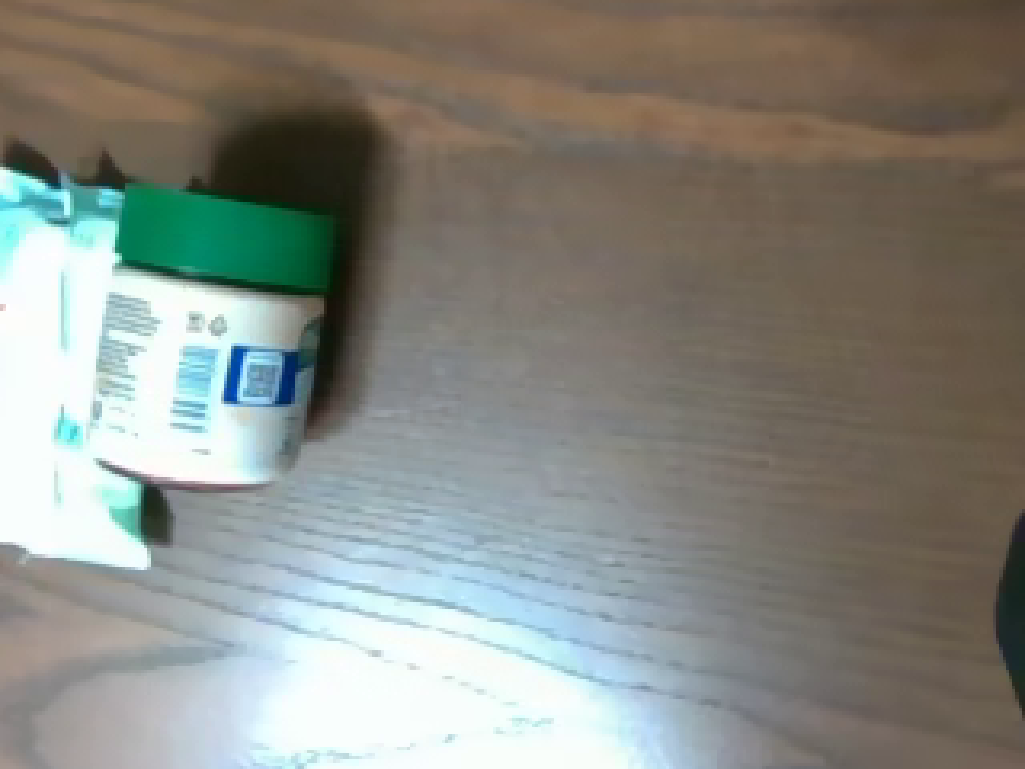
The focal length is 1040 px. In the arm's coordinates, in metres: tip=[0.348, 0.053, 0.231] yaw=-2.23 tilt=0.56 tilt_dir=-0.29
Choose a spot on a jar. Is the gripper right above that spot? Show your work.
Jar: at (213, 347)
Going straight down, the gripper lands at: (621, 419)
Gap right in the picture: about -0.110 m
Gap up in the picture: about 0.022 m
Picture right, in the arm's axes = (cos(yaw), sin(yaw)) = (cos(-2.23), sin(-2.23)) = (-0.612, -0.790)
Picture up, in the arm's axes = (-sin(yaw), cos(yaw)) = (0.790, -0.612)
Move = gap right * picture right + gap up * picture up = -0.110 * (-0.612, -0.790) + 0.022 * (0.790, -0.612) = (0.085, 0.073) m
New position = tip + move = (0.348, 0.053) + (0.085, 0.073) = (0.433, 0.126) m
Distance to move = sqrt(0.085^2 + 0.073^2) = 0.112 m
Lined up (within 0.02 m)? 0.112 >= 0.02, so no
